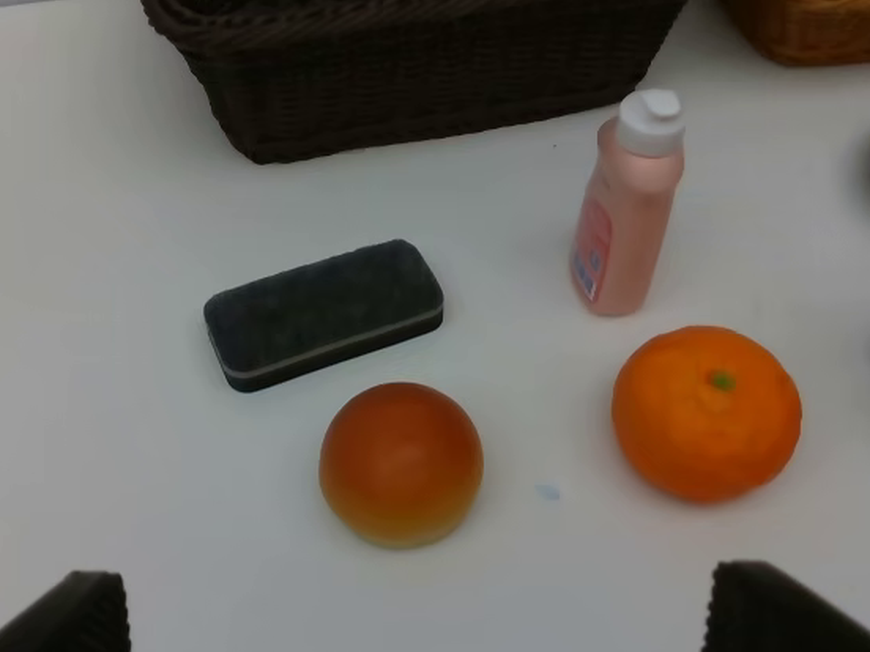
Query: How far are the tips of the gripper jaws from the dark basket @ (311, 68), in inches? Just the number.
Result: 14.5
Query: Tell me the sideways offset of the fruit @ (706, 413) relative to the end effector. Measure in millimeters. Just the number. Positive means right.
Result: +113
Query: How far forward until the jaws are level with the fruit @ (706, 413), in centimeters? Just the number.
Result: 21.3
